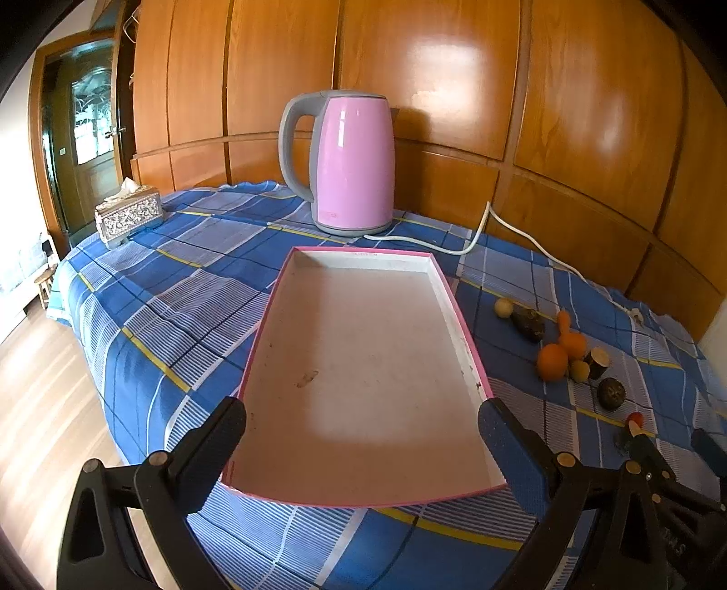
the spot at (204, 216) depth (from camera) ... 20.7 inches
depth to the spot at (203, 242) ... 16.9 inches
the spot at (280, 192) z distance from camera ... 24.7 inches
the spot at (149, 383) range from camera ... 8.2 inches
measured depth of the spot at (359, 226) ... 17.0 inches
viewer distance to the spot at (441, 531) ... 5.4 inches
lens-to-spot at (588, 410) distance ... 8.4 inches
dist the spot at (204, 216) to the spot at (149, 383) ... 17.8 inches
